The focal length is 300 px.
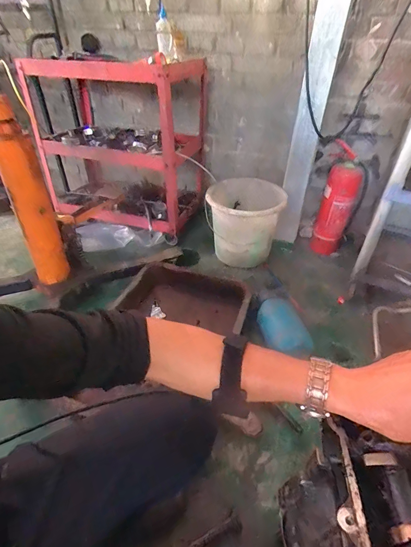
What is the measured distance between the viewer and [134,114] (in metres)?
1.53

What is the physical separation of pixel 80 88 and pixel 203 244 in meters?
0.93

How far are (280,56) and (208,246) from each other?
0.81 m

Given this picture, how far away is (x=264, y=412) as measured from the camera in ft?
2.70

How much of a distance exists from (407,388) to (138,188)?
1.51 meters

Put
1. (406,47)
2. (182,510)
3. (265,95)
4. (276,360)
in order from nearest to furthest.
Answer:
(276,360), (182,510), (406,47), (265,95)

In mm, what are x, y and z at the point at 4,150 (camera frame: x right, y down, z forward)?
(-586, -359, 879)

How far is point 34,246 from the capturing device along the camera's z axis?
3.687ft

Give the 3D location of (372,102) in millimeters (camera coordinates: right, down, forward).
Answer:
(650, -664, 1170)

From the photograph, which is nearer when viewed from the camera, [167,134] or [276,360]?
[276,360]

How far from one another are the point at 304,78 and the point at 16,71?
3.402 feet

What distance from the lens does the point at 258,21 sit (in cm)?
114.3

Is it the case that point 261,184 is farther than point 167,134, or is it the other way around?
point 261,184

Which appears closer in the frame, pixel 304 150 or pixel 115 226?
pixel 304 150

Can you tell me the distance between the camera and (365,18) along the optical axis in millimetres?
1035

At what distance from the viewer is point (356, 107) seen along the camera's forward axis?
46.87 inches

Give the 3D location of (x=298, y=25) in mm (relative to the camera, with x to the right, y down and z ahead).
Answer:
(345, -920, 1114)

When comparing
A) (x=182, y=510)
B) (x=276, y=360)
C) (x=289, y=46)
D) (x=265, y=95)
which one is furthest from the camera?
(x=265, y=95)

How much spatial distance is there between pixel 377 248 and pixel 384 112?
20.96 inches

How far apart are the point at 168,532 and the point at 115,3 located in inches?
68.20

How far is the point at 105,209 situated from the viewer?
51.92 inches

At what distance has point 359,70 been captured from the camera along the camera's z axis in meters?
1.13

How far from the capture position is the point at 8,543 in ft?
1.17
